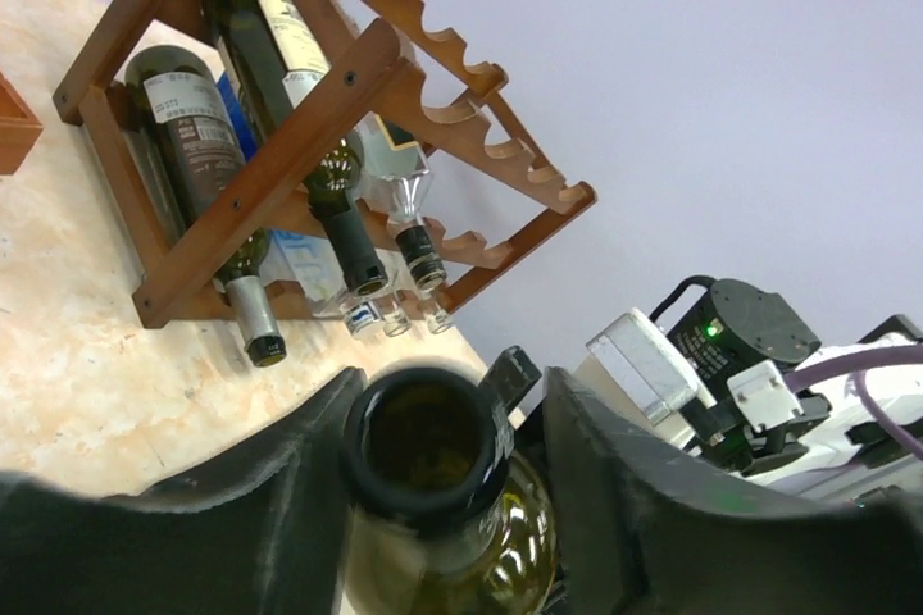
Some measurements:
Lateral offset, tool tip to the green wine bottle at pixel 419,464? Answer in mm. No need to be exact. Digits only. Count right as positive.
-9
What's the depth to the green wine bottle at pixel 419,464? Answer in mm. No need to be exact. Digits only.
146
